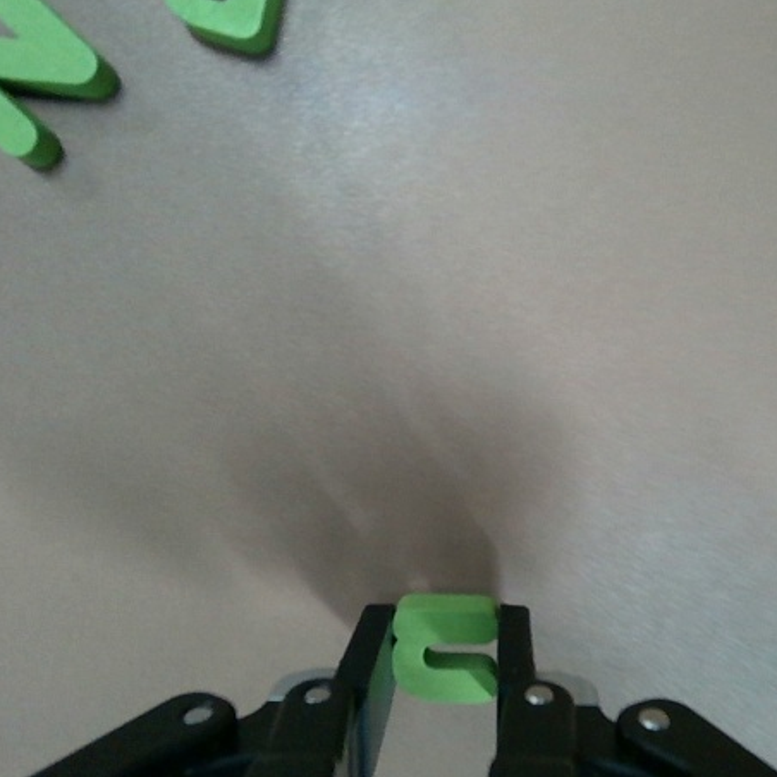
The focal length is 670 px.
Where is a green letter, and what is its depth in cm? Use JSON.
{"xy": [418, 631], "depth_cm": 14.9}
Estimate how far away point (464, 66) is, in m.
0.149
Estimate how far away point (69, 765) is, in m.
0.097
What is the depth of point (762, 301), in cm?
16.0
